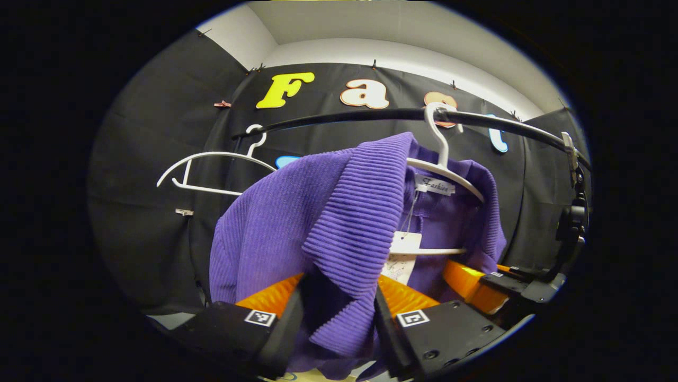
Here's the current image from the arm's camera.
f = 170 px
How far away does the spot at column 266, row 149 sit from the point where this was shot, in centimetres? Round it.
71 centimetres

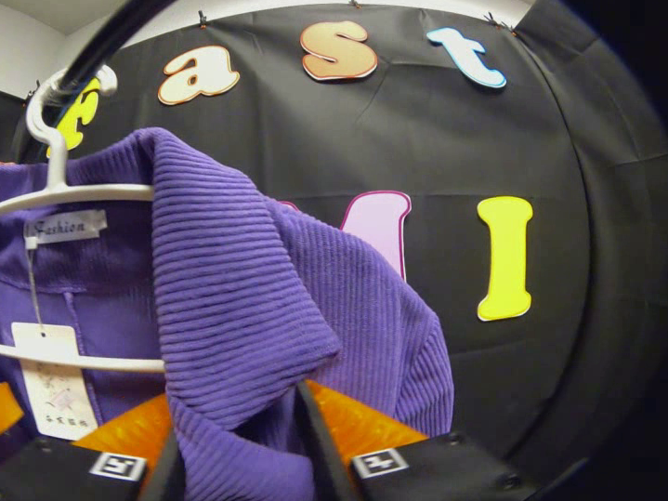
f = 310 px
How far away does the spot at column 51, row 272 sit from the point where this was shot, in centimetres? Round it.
10 centimetres

